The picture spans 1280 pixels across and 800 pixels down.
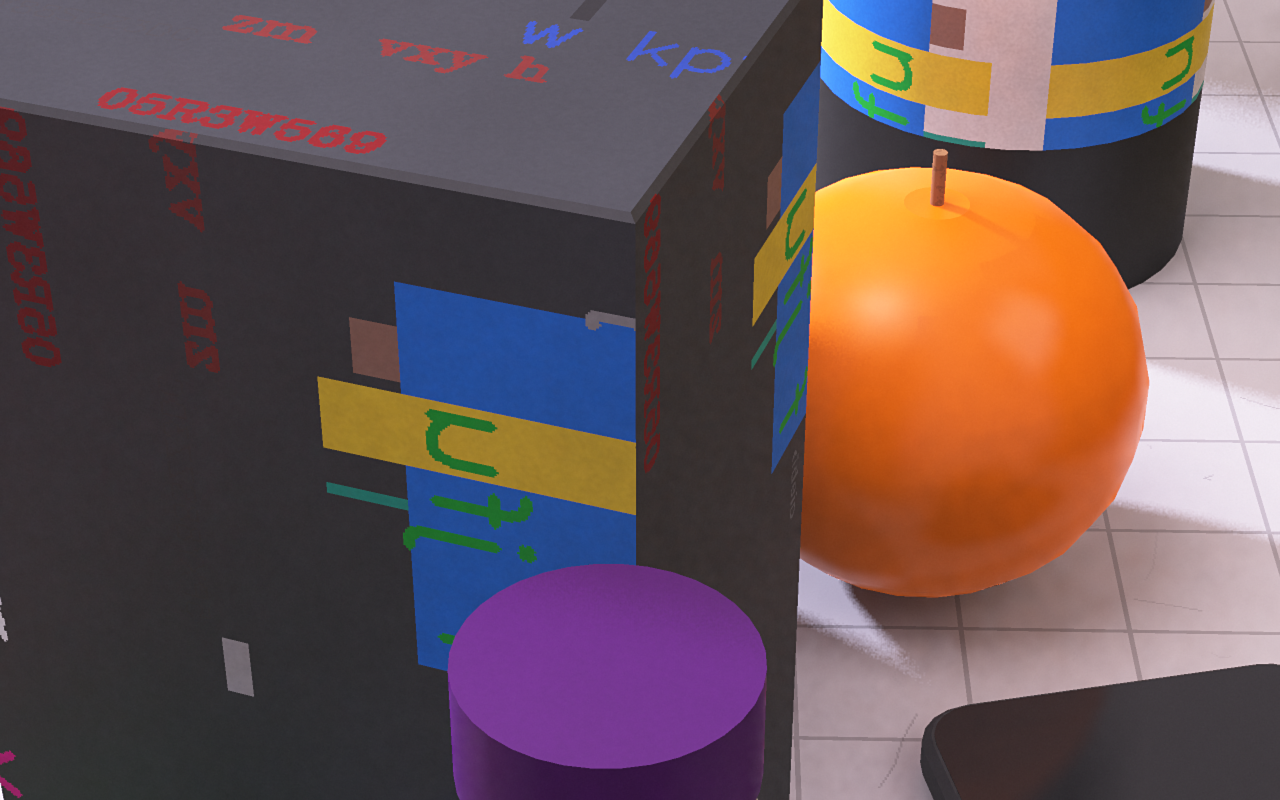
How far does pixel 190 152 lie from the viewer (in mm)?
274

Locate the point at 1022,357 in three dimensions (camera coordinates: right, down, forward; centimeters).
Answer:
(6.5, -0.7, 43.6)

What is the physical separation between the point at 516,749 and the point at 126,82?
9.7 centimetres

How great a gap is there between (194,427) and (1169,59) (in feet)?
1.009

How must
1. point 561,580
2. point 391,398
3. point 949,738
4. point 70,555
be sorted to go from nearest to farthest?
point 561,580
point 391,398
point 70,555
point 949,738

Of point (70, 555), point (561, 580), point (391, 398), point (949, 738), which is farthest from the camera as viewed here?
point (949, 738)

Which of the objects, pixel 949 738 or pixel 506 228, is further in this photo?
pixel 949 738

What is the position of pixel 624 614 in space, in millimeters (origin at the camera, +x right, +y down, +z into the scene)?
(-1, 21, 246)

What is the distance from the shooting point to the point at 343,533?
29.6 cm

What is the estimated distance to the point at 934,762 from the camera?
1.417 feet

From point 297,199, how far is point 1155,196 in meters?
0.329

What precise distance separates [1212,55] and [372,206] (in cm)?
44.6

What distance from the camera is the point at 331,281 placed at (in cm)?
27.7

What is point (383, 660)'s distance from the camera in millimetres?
305

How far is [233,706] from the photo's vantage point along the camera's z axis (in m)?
0.319

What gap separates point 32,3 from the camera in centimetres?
30.1

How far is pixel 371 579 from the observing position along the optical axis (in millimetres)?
299

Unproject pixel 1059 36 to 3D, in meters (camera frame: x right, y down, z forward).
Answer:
(0.087, -0.075, 0.529)

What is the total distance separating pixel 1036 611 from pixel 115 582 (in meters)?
0.215

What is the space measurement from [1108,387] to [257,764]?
0.606ft

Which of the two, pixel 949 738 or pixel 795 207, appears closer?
pixel 795 207

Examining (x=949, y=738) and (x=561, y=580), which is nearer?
(x=561, y=580)

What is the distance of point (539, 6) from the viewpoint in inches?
11.80
